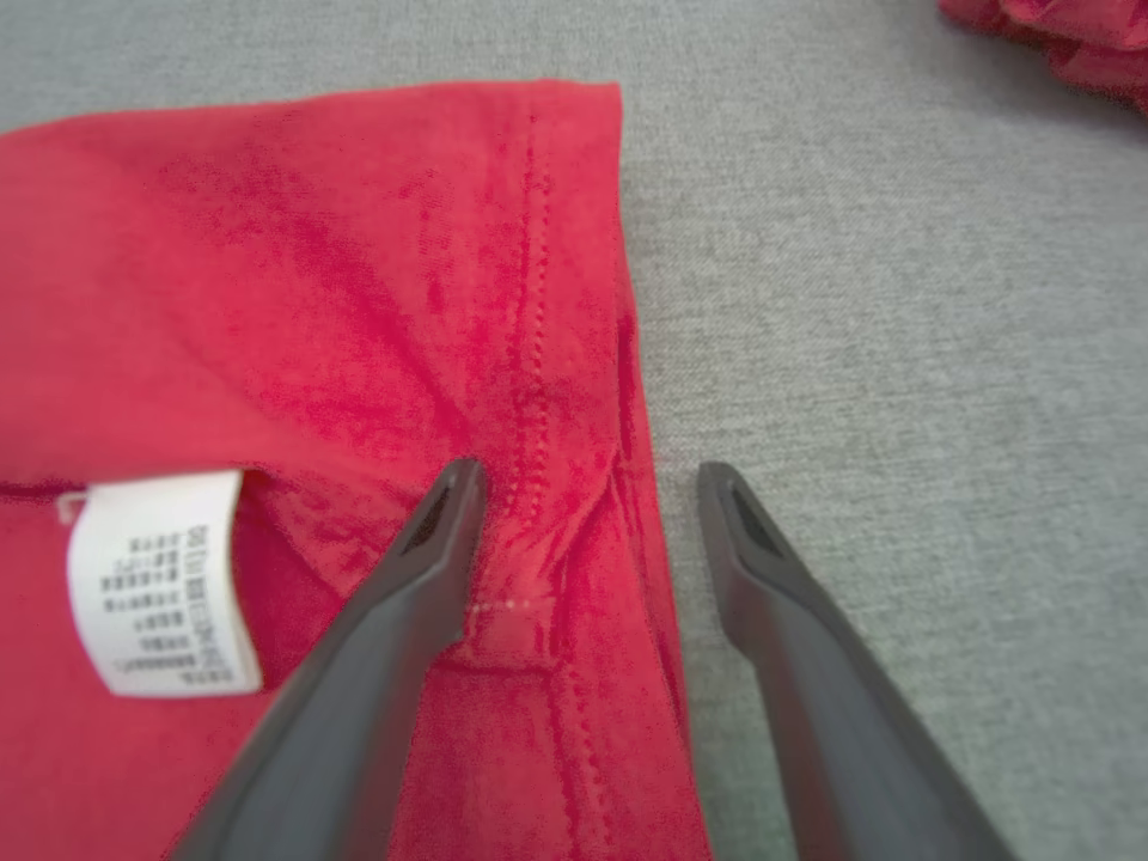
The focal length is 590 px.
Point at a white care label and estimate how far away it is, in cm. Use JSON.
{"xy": [158, 585], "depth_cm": 7.7}
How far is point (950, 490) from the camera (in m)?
0.10
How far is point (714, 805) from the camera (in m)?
0.08
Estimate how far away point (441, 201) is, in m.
0.10
